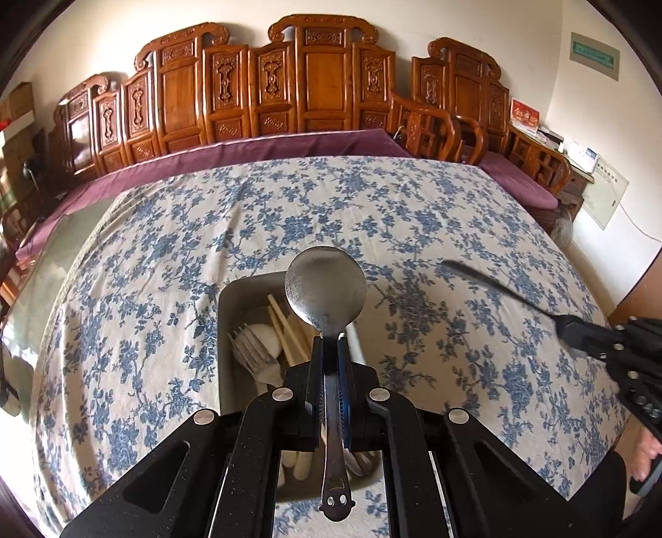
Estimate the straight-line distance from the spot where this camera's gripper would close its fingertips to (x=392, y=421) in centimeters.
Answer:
6.7

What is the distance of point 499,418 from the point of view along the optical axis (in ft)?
0.677

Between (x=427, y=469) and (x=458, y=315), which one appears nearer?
(x=427, y=469)

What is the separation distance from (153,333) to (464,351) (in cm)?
37.8

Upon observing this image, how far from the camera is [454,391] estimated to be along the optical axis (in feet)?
0.762

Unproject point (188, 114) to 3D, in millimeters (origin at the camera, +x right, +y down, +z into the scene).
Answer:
(-677, -801, 879)

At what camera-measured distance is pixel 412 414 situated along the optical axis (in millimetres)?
69

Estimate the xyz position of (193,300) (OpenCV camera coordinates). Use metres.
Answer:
(-0.176, 0.024, 0.292)

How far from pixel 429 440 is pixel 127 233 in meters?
0.557

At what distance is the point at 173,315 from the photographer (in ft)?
0.905

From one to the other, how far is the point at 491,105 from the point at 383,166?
1.223 metres

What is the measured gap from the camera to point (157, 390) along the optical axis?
213 mm

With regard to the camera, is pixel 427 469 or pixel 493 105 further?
pixel 493 105

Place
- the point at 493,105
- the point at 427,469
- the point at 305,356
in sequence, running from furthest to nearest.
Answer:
the point at 493,105 > the point at 305,356 > the point at 427,469

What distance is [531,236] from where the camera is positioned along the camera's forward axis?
43.4 cm

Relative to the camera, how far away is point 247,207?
1.401 ft

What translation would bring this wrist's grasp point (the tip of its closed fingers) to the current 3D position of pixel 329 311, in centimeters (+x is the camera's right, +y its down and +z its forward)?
(-0.1, -1.9, 0.3)

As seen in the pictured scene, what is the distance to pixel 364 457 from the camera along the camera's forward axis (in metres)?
0.189

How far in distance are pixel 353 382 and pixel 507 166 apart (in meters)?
1.420

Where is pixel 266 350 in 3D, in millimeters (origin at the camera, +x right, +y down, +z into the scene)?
(-61, 65, 230)

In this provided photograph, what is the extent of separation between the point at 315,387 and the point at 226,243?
0.332 m

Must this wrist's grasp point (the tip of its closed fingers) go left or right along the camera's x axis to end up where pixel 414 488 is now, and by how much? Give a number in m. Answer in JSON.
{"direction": "right", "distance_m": 0.020}

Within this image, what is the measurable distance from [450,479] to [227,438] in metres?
0.070

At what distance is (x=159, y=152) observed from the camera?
3.113ft

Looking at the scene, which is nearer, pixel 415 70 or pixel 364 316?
pixel 364 316

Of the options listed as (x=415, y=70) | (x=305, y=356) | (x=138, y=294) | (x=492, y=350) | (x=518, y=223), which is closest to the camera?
(x=305, y=356)

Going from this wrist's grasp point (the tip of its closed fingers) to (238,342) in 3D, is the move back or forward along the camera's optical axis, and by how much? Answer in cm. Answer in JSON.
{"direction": "forward", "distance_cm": 10.4}
